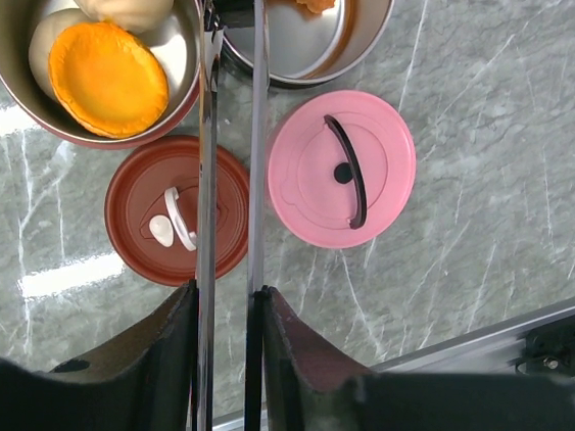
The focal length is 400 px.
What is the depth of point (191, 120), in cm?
29.7
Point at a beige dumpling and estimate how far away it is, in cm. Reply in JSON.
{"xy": [138, 15], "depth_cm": 21.2}
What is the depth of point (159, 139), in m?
0.282
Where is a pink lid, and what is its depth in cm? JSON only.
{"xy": [315, 197], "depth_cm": 31.2}
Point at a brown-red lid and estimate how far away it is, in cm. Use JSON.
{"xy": [164, 163], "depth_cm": 28.7}
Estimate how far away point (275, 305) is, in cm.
11.8
